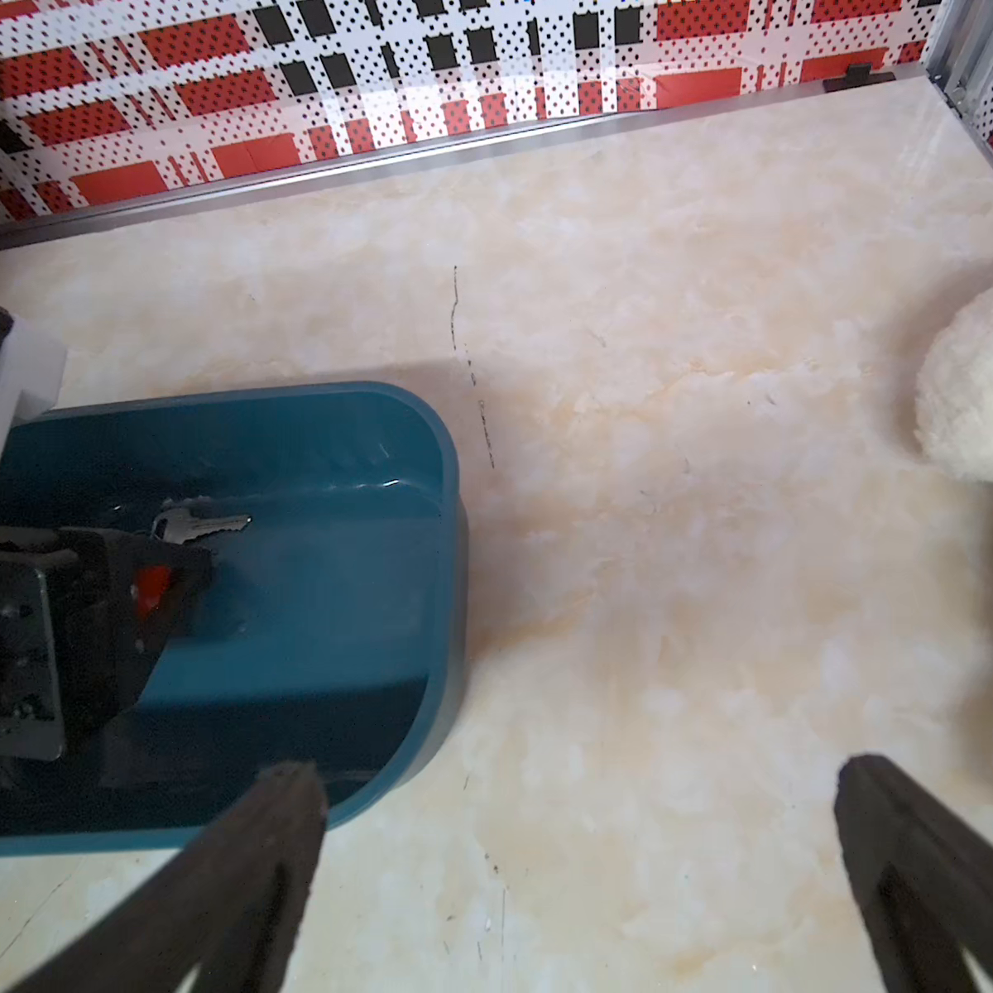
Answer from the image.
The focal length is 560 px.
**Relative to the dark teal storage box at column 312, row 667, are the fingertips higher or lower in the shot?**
lower

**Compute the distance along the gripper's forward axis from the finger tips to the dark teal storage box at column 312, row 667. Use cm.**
13.5

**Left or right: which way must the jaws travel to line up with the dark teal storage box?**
left

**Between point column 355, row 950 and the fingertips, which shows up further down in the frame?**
point column 355, row 950

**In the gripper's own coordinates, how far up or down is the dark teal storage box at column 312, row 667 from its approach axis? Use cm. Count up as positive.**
-9.9

